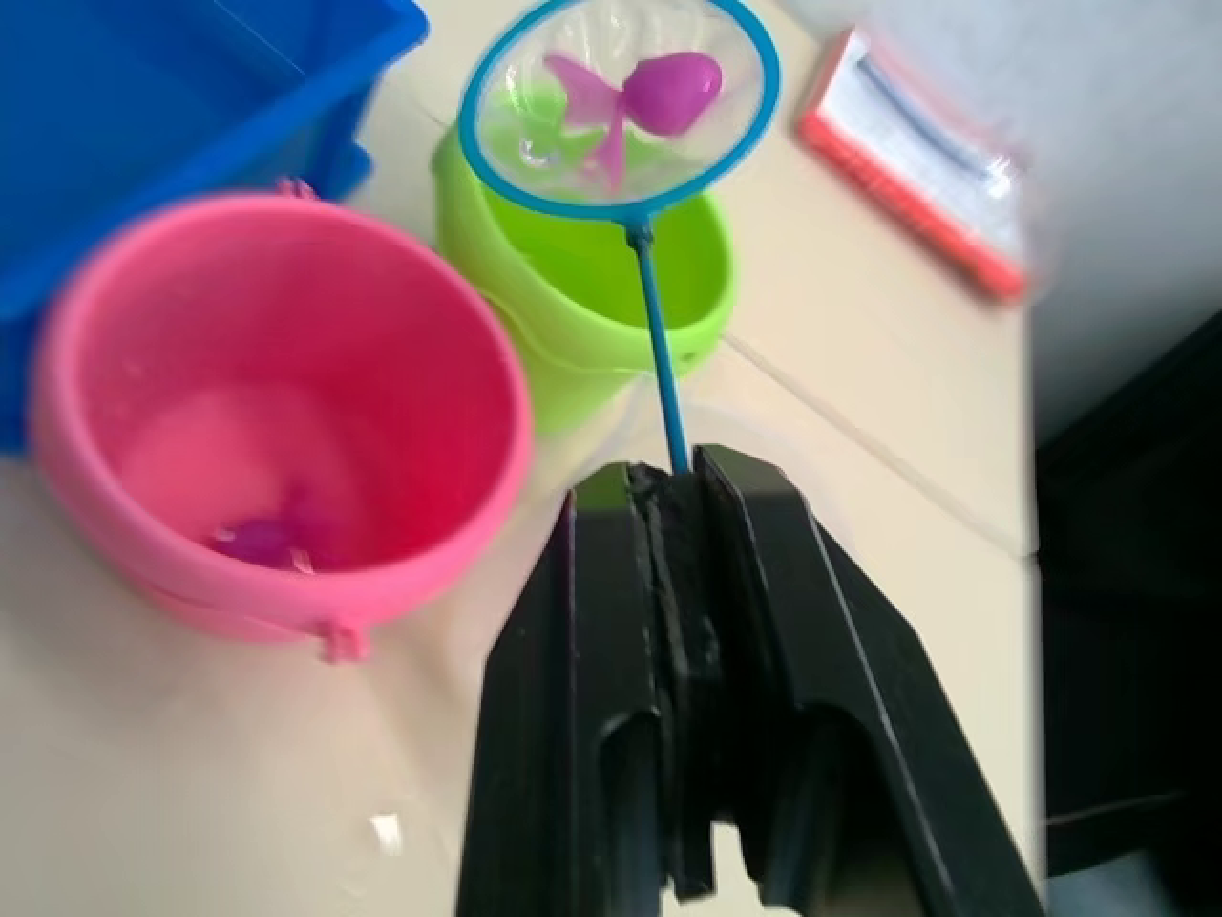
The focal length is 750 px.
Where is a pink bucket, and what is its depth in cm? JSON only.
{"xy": [273, 377], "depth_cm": 24.5}
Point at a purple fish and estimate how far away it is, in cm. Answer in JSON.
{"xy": [669, 90], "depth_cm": 18.0}
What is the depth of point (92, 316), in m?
0.159
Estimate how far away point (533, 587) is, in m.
0.069
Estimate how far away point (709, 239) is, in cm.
27.6
